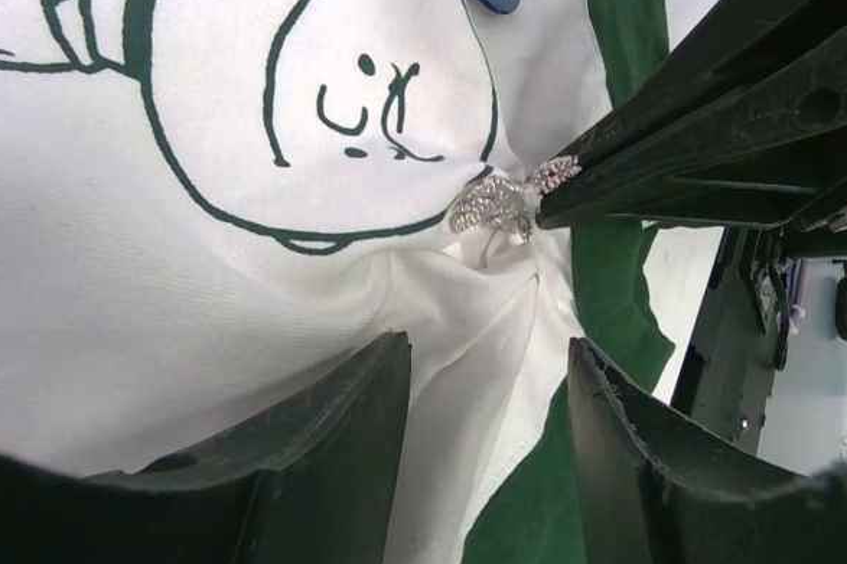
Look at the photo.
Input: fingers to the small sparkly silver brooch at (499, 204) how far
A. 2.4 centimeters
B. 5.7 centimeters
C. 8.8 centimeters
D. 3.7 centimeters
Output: B
